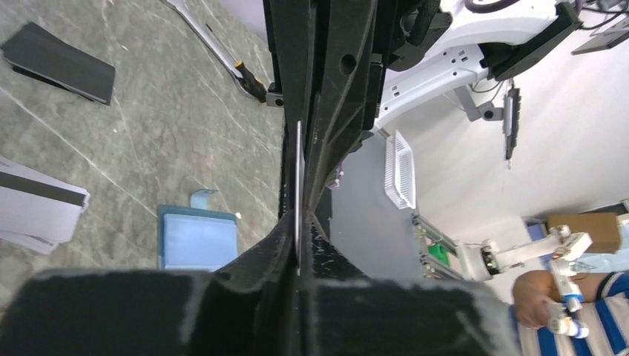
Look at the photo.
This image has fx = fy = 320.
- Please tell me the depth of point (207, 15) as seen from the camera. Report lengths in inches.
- 22.6 inches or so.
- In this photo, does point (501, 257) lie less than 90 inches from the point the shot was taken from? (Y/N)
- Y
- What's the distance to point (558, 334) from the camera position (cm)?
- I'd estimate 89.1 centimeters.
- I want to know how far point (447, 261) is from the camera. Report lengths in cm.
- Somewhere near 101.2 centimeters.
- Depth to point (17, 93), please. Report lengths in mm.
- It's roughly 301 millimeters from the lens.
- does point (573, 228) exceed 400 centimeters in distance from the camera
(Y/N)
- N
